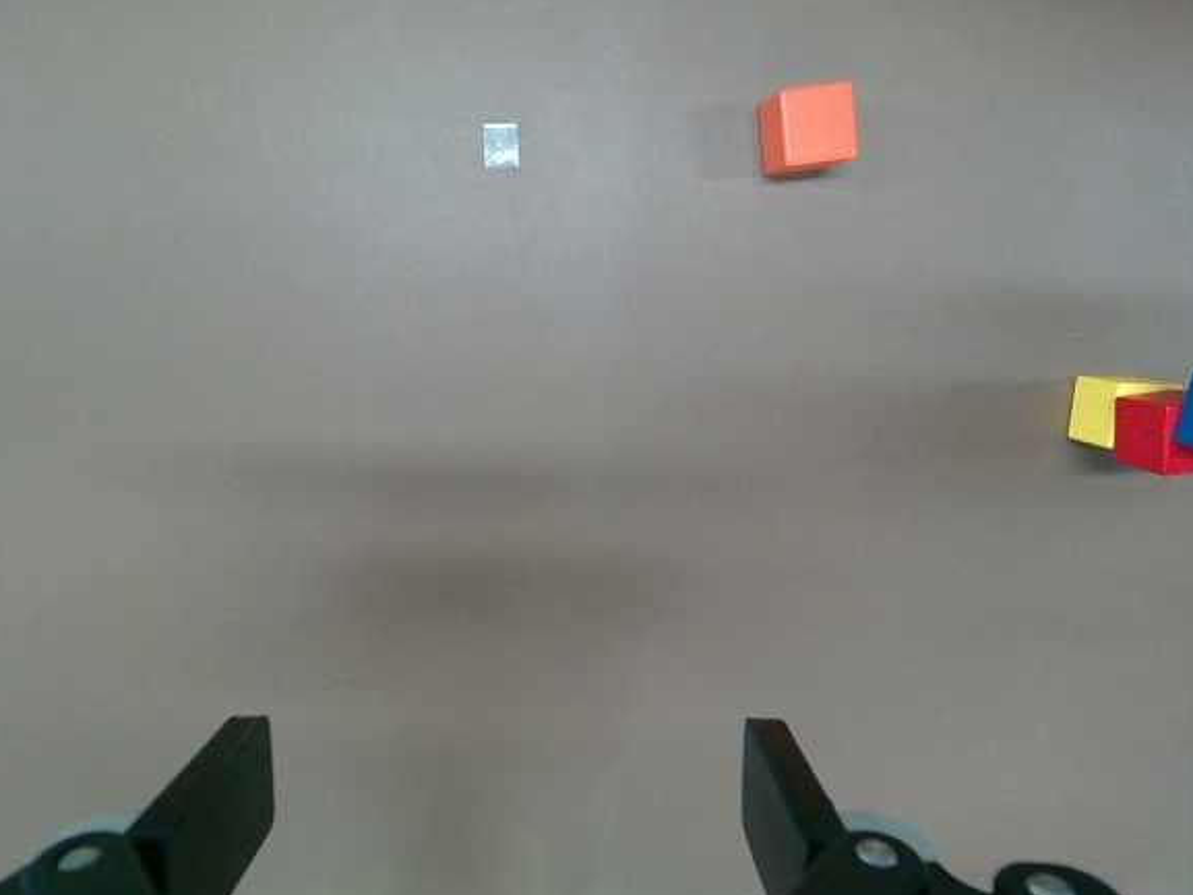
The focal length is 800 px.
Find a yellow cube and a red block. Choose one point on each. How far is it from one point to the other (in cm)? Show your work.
Yellow cube: at (1094, 393), depth ≈ 60.1 cm
Red block: at (1144, 416), depth ≈ 55.3 cm
Offset in the image plane ≈ 1.8 cm
Depth offset = 60.1 − 55.3 = 4.8 cm
Total distance = √(offset in the image plane² + depth offset²) = √(1.8² + 4.8²) = 5.1 cm
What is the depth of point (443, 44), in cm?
54.6
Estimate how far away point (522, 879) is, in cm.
67.3
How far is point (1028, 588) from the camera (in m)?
0.65
